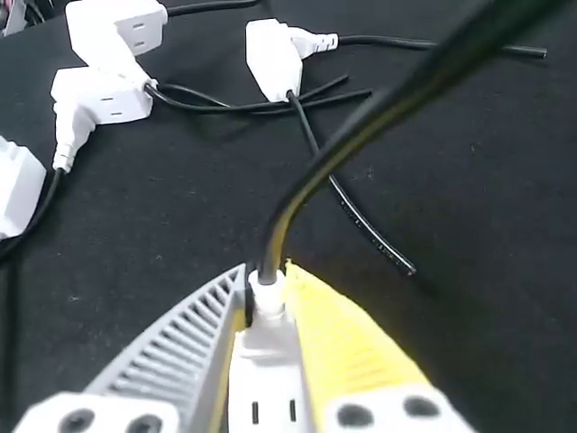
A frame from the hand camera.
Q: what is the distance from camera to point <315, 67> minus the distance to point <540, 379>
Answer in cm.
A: It's 11.9cm deeper.
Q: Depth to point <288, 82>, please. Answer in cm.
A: It's 23.8cm away.
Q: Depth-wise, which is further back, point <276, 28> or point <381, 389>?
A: Point <276, 28> is further away.
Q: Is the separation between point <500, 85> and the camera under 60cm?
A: yep
